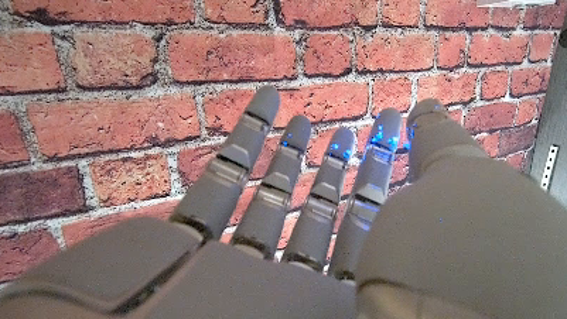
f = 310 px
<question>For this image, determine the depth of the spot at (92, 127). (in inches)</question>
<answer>Close to 17 in.</answer>
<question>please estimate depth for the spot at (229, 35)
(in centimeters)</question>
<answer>The spot at (229, 35) sits about 46 cm away.</answer>
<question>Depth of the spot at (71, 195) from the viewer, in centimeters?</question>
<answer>43 cm from the camera.</answer>
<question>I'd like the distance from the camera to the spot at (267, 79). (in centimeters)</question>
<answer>The camera is 49 cm from the spot at (267, 79).</answer>
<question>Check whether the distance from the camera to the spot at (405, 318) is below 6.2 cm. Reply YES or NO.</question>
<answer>YES</answer>
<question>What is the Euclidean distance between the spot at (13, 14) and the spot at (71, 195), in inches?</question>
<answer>Roughly 7 in.</answer>
